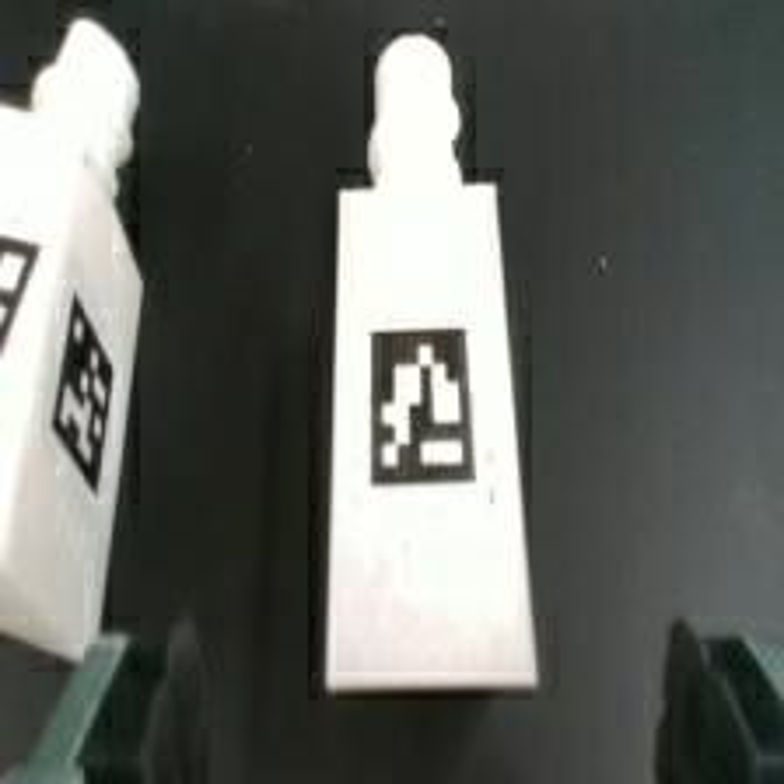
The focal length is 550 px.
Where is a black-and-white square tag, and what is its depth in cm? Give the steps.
Pixel: (421, 379)
Edges: (372, 406), (467, 406)
Span in the image = 467 - 372 = 95 px
Real span ~ 1.8 cm
Distance from the camera = focal length * real span / span in the image = 550 * 1.8 / 95 = 10.4 cm
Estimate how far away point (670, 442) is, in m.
0.14
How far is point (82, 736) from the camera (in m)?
0.07
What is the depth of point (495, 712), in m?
0.12
